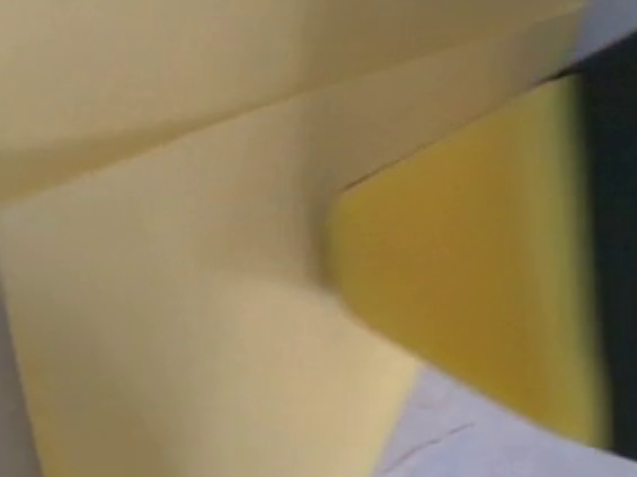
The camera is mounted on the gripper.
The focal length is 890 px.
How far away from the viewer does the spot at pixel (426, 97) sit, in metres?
0.130 metres
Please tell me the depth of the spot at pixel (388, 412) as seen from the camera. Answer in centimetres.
13.1 centimetres
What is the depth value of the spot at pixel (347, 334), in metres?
0.125 metres
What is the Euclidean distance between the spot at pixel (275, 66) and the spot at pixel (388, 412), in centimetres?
5.3 centimetres
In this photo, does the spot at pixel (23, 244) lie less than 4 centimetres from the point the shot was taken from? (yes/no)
No
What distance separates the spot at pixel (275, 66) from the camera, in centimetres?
11.6 centimetres
